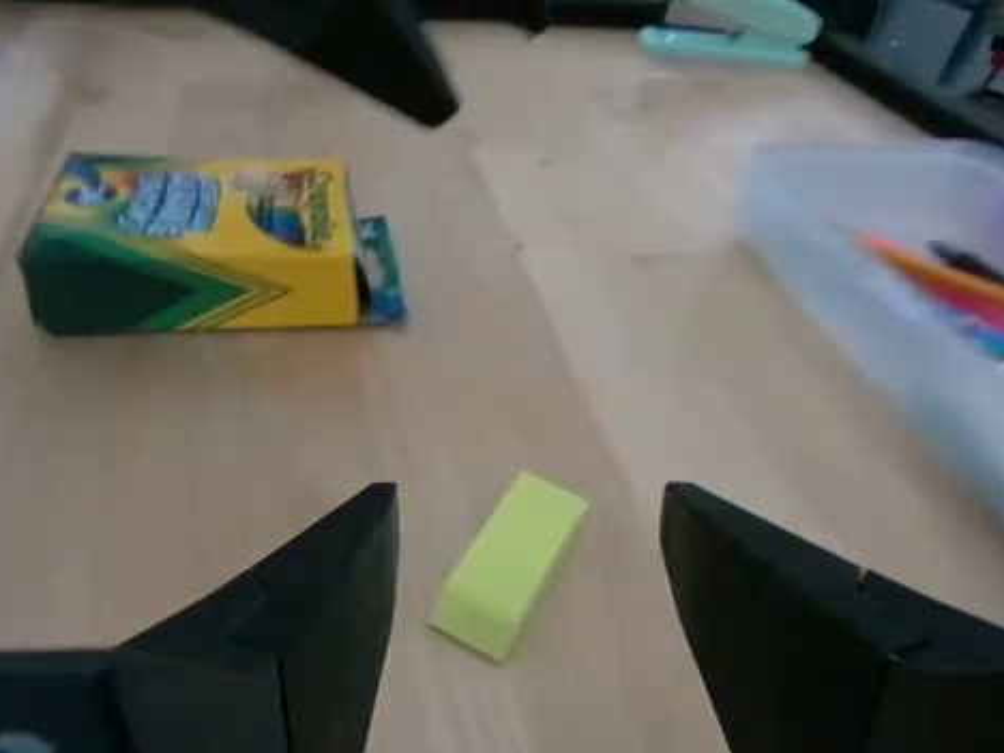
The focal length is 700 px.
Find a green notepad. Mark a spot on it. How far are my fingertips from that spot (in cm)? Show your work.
Where the fingertips would meet: at (529, 508), depth ≈ 10.9 cm
Green notepad: at (494, 586), depth ≈ 16.1 cm
Ahead = object depth − fingertip depth = 16.1 − 10.9 = 5.2 cm
Right of the fingertips ≈ -0.3 cm
Down from the fingertips ≈ 2.7 cm
Straight-line distance = √(ahead² + right² + down²) = √(5.2² + (-0.3)² + 2.7²) = 5.9 cm
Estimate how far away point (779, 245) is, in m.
0.274
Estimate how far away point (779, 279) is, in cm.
28.1
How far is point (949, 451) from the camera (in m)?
0.210
